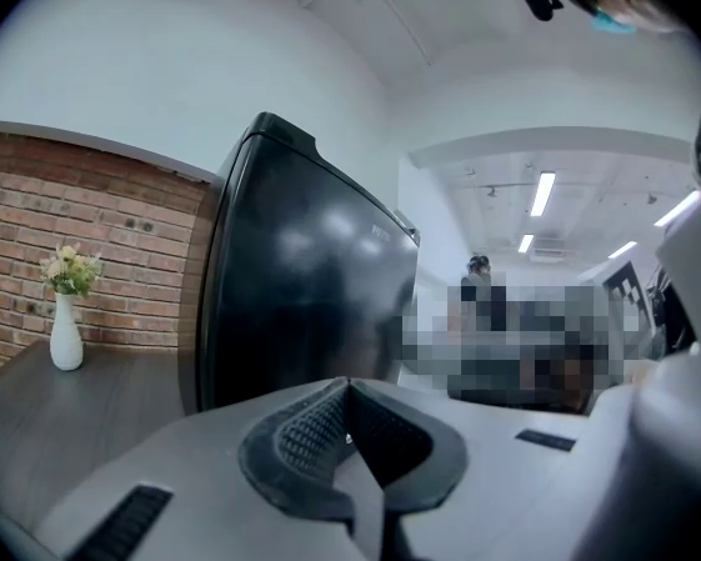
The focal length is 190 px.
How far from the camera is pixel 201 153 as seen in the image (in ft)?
1.67

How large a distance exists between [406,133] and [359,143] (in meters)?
0.47

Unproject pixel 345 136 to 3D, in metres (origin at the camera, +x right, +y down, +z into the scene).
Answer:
(-0.029, -0.917, 1.041)

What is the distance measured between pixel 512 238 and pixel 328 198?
5.84 m

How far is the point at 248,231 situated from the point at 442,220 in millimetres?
3078

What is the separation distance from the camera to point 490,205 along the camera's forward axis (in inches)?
122.18

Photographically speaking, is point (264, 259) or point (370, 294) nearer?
point (264, 259)

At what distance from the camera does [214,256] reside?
133mm

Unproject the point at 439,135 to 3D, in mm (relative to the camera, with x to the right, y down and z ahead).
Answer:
(631, -1031, 1086)

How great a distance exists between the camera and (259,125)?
0.14 m

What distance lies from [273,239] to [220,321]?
3.28 inches

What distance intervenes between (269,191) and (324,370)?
0.21m

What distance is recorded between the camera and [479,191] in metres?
2.81

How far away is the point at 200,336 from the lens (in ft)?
0.43

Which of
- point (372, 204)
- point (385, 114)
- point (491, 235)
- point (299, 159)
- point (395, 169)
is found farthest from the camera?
point (491, 235)

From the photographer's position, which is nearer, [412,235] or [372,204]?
[372,204]

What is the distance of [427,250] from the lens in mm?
2221

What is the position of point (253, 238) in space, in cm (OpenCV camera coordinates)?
(-8.2, -3.6, 14.7)

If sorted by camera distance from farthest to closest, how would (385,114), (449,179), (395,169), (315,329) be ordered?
1. (449,179)
2. (385,114)
3. (395,169)
4. (315,329)

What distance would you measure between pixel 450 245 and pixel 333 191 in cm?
331.2

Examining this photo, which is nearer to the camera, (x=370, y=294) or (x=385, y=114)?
(x=370, y=294)

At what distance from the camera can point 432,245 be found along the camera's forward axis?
7.682 feet

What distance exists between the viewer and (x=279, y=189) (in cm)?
15.8
